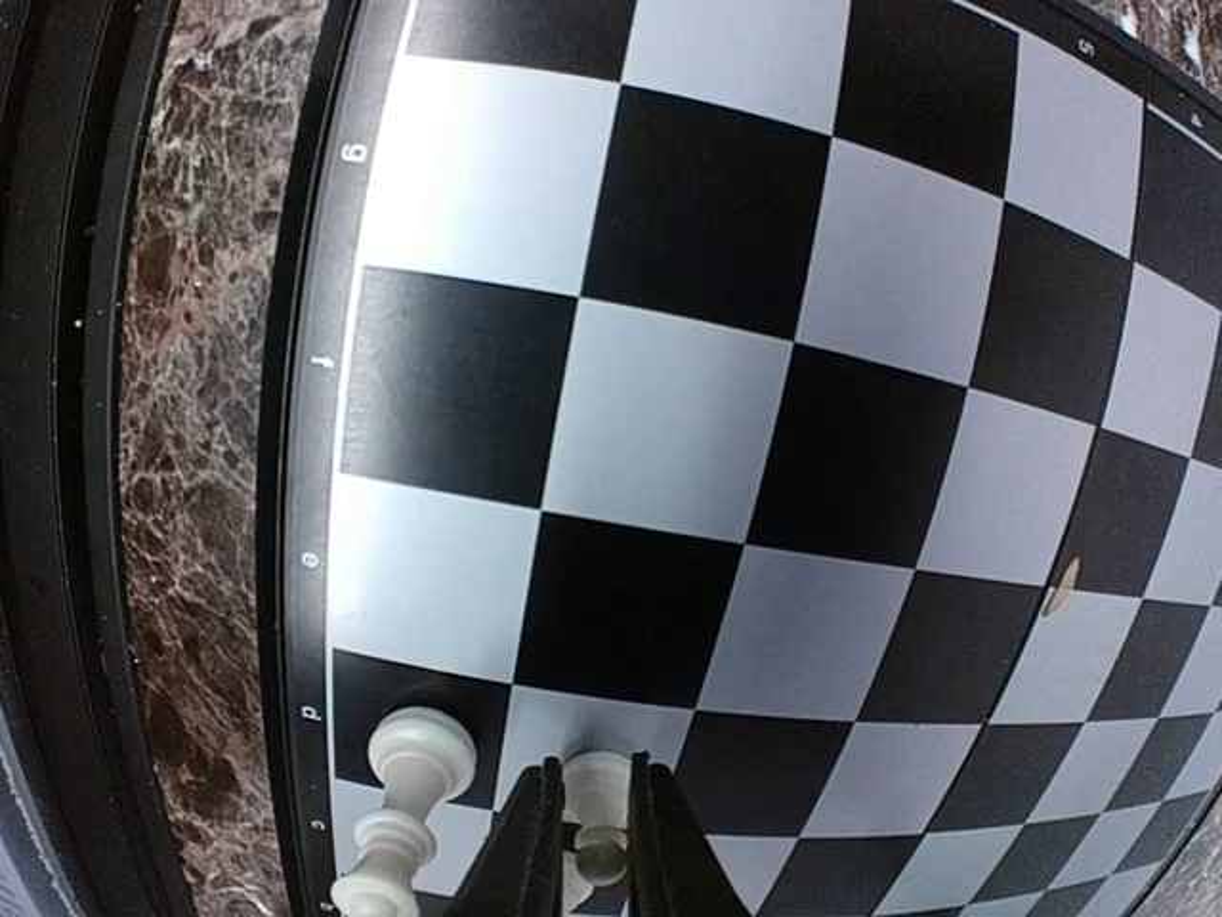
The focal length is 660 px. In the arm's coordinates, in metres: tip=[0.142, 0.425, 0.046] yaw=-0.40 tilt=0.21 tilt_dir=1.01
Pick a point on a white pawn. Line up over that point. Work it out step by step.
White pawn: pixel (422, 753)
Going straight down, the gripper lands at: (593, 738)
Gap right in the image: about -0.027 m
Gap up in the image: about 0.003 m
Image right, in the arm's axes = (cos(yaw), sin(yaw)) = (cos(-0.40), sin(-0.40)) = (0.921, -0.389)
Image up, in the arm's axes = (-sin(yaw), cos(yaw)) = (0.389, 0.921)
Move = gap right * image right + gap up * image up = -0.027 * (0.921, -0.389) + 0.003 * (0.389, 0.921) = (-0.024, 0.013) m
Goal = tip + move = (0.142, 0.425) + (-0.024, 0.013) = (0.118, 0.438) m
Length of the move = sqrt((-0.024)^2 + 0.013^2) = 0.027 m
Lined up before moving (within 0.02 m)? 0.027 >= 0.02, so no
